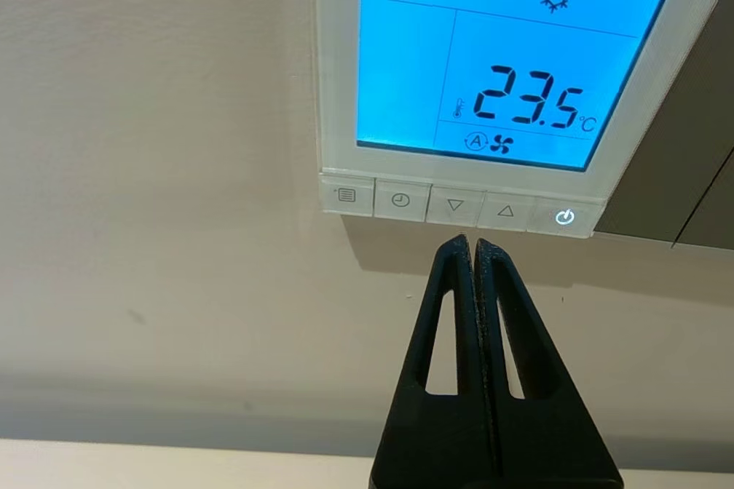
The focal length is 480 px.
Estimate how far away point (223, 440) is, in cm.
27.7
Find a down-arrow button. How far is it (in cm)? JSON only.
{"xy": [454, 206], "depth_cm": 14.5}
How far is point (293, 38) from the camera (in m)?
0.125
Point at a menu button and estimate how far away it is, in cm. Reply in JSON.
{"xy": [345, 196], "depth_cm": 14.2}
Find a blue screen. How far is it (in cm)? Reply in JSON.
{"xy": [502, 73], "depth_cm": 11.6}
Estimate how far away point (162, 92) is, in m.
0.136
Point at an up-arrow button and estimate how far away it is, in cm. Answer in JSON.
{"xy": [505, 212], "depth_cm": 14.7}
